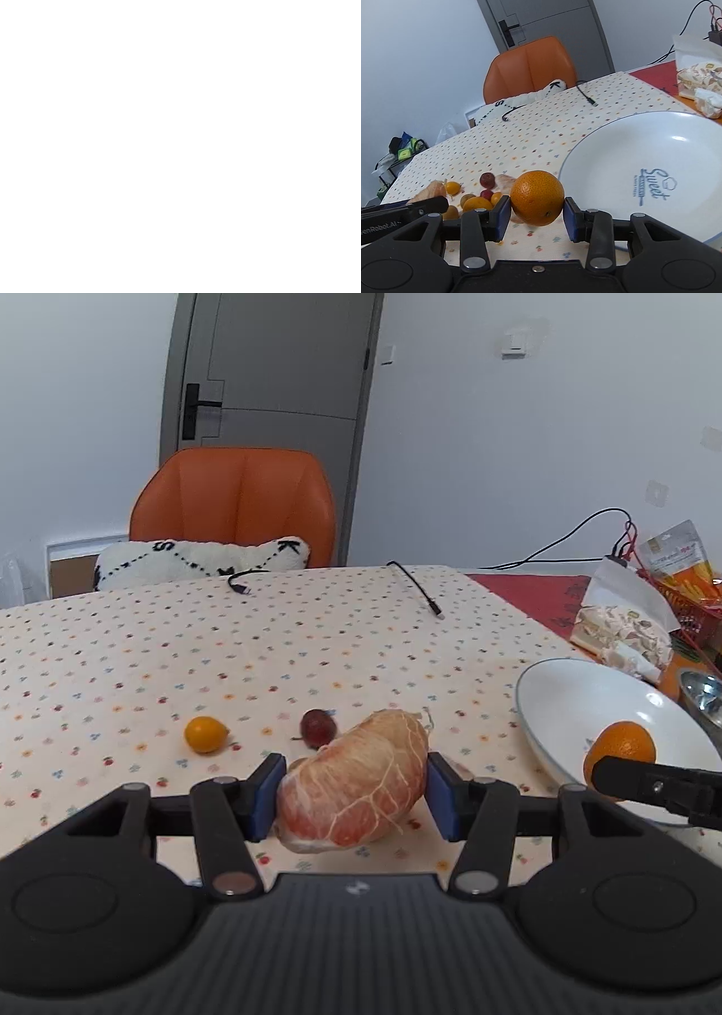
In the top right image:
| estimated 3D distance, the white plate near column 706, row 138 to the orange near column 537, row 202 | 8.5 inches. |
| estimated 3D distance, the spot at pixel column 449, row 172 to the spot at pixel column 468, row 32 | 59.1 inches. |
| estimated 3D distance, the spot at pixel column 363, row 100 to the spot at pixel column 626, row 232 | 93.6 inches. |
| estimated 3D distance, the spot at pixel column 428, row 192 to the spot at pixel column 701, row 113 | 15.6 inches. |
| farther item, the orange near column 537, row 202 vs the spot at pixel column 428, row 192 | The spot at pixel column 428, row 192. |
